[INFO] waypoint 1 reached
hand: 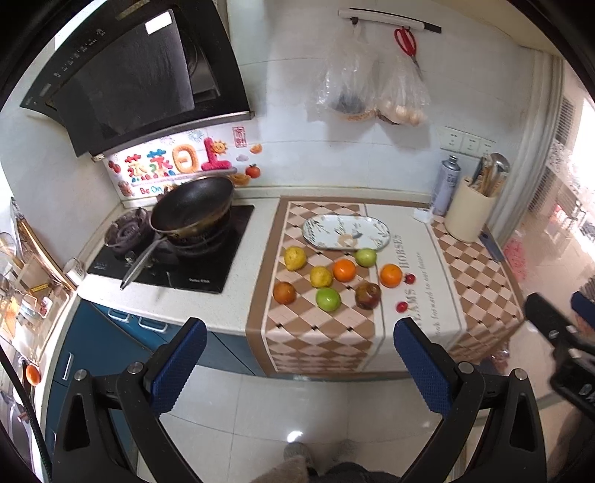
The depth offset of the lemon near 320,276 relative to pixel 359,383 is -48.5 cm.
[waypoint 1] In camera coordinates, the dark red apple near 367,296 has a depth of 50.8 cm.
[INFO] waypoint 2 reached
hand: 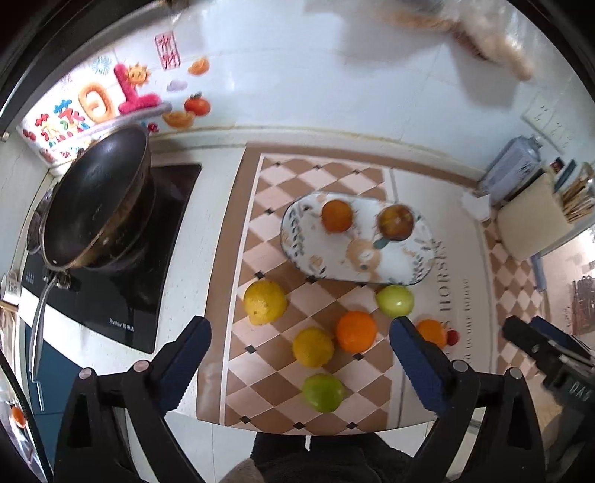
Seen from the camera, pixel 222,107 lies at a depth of 38.2 cm.
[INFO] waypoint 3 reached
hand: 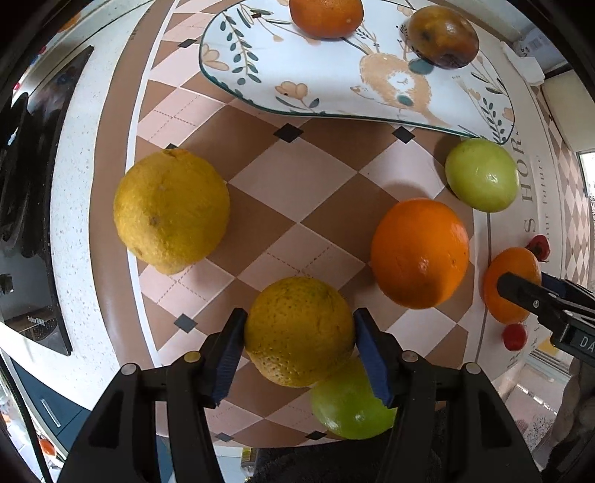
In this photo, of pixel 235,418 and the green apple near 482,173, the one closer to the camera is the green apple near 482,173.
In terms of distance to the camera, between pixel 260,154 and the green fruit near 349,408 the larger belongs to pixel 260,154.
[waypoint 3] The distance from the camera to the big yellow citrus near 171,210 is 7.9 cm.
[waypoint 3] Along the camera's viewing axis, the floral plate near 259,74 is 11.8 cm out.
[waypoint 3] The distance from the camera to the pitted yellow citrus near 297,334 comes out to 9.1 cm.
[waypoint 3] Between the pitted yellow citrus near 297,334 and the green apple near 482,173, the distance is 13.8 cm.
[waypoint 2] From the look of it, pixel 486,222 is 42.4 cm from the camera.
